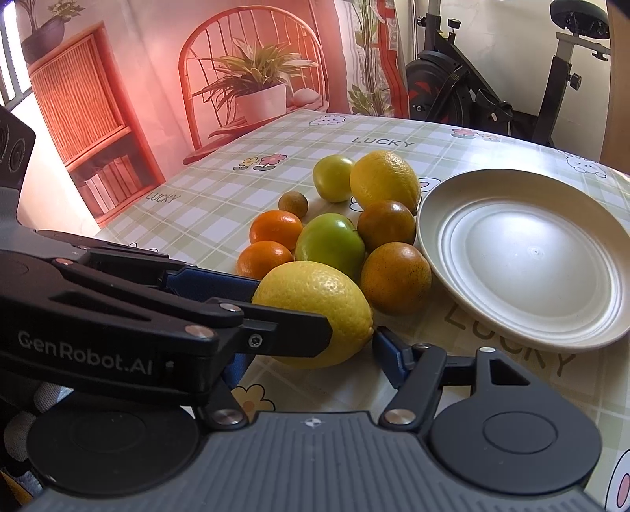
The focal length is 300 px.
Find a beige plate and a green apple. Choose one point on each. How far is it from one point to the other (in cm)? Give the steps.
Beige plate: at (534, 258), depth: about 17.4 cm
Green apple: at (329, 240), depth: about 18.1 cm
Difference in the image plane: about 15.6 cm
Depth difference = 18.1 - 17.4 = 0.7 cm
Straight-line distance = sqrt(difference in the image plane^2 + depth difference^2) = sqrt(15.6^2 + 0.7^2) = 15.6 cm
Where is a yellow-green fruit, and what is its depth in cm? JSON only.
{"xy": [381, 175], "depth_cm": 21.5}
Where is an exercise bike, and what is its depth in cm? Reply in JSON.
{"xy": [447, 88], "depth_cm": 92.5}
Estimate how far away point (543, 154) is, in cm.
29.8
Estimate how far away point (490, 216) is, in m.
0.216
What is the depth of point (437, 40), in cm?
86.2
